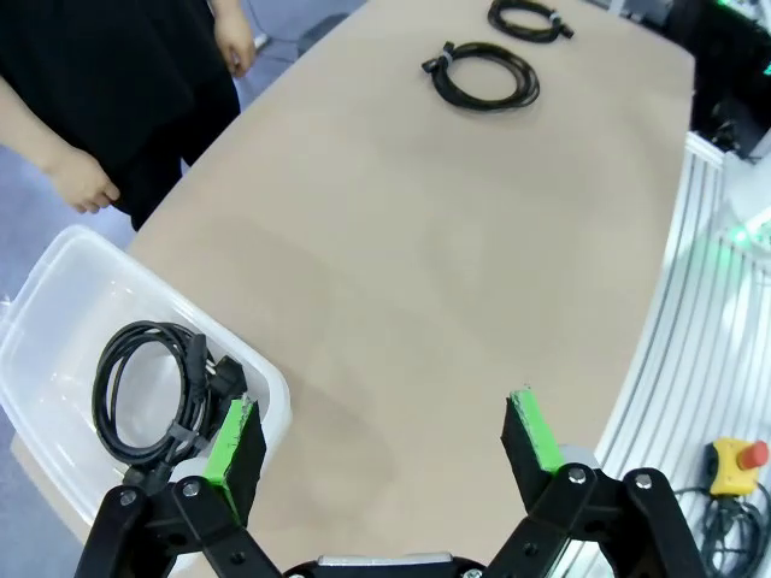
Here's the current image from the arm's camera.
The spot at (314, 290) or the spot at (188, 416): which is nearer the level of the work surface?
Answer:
spot at (314, 290)
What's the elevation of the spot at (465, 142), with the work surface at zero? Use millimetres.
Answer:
0
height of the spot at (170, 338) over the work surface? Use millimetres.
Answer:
54
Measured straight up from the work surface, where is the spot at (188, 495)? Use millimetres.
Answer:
330
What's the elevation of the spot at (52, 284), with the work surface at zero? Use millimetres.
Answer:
91
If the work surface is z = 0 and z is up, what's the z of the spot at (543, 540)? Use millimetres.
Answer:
338
